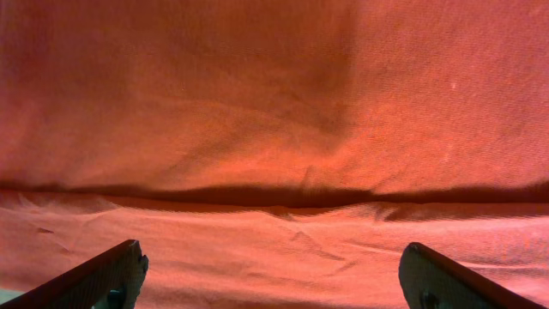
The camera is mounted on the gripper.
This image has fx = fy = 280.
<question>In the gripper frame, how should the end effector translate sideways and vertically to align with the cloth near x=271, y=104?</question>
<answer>left: 0.1 centimetres, up: 3.7 centimetres</answer>
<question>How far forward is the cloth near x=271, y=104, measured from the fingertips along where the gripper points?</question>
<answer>5.9 centimetres</answer>
